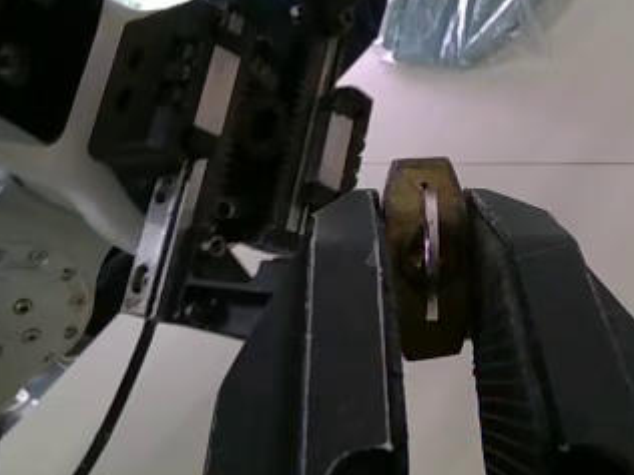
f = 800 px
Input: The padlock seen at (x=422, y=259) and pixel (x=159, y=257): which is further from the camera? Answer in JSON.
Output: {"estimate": "pixel (x=159, y=257)"}
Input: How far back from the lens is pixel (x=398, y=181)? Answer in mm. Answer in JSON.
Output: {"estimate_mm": 99}
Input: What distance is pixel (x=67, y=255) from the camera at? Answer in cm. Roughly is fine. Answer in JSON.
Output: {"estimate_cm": 22}
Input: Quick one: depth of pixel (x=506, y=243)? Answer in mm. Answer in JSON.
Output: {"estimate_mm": 80}
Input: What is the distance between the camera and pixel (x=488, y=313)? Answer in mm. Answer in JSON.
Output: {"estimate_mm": 82}
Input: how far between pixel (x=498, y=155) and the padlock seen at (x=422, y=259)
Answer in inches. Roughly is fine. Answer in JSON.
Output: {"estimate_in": 15}
